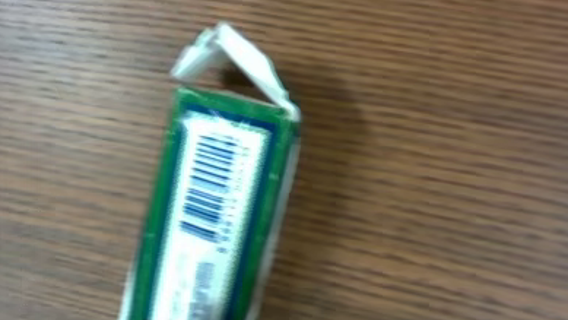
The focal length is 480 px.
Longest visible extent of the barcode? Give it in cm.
2.5 centimeters
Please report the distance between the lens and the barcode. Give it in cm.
11.1 centimeters
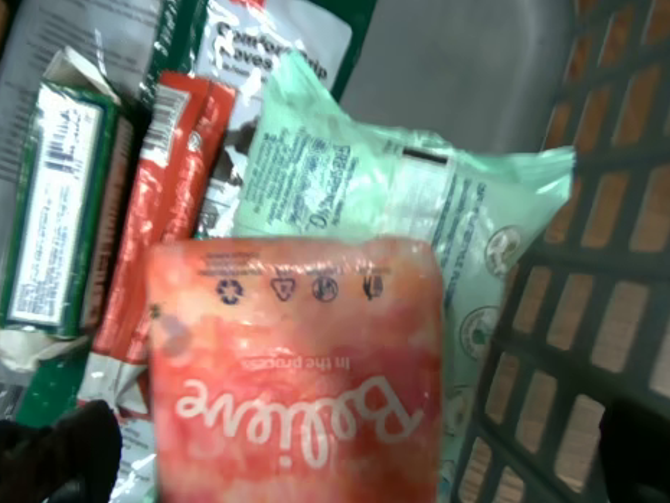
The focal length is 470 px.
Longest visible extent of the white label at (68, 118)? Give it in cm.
8.3 centimeters
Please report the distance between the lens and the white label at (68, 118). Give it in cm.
17.0 centimeters
